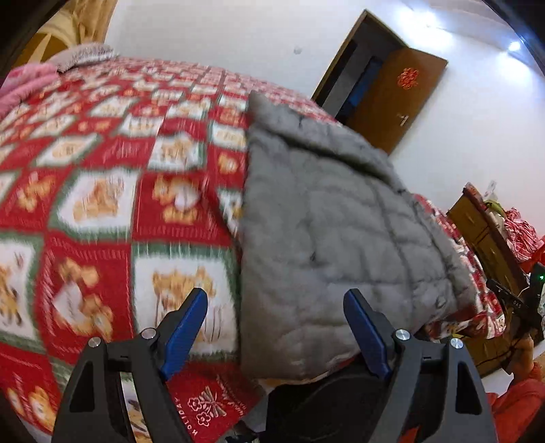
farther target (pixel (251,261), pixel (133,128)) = pixel (133,128)
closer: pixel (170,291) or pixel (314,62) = pixel (170,291)
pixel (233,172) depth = 9 inches
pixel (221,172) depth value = 9 inches
